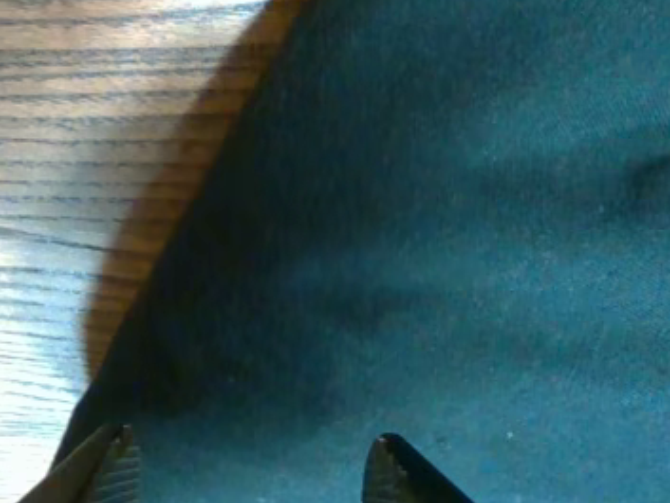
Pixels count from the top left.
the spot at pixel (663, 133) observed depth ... 6.2 in
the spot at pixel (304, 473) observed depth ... 7.0 in
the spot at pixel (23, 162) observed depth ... 5.5 in
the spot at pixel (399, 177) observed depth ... 5.9 in
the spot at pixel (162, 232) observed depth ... 6.2 in
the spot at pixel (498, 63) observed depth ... 5.6 in
